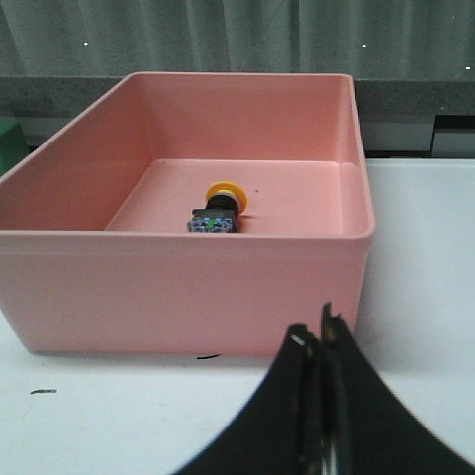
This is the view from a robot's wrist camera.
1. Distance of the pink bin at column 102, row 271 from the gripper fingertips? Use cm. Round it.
About 20cm.
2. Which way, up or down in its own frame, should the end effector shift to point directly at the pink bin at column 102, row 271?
Down.
